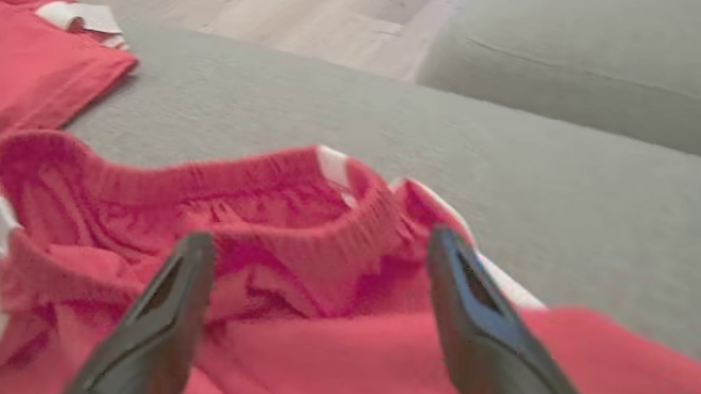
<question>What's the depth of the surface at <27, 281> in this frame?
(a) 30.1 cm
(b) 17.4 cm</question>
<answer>b</answer>
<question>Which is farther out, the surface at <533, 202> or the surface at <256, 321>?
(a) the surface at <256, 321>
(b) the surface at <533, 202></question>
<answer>b</answer>
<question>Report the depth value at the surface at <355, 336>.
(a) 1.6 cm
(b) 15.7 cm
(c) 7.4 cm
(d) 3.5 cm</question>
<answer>b</answer>
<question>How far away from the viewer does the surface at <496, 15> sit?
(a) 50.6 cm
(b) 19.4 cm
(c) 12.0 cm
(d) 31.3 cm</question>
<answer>a</answer>
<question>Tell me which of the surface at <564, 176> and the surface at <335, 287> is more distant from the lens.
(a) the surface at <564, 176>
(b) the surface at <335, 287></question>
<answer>a</answer>
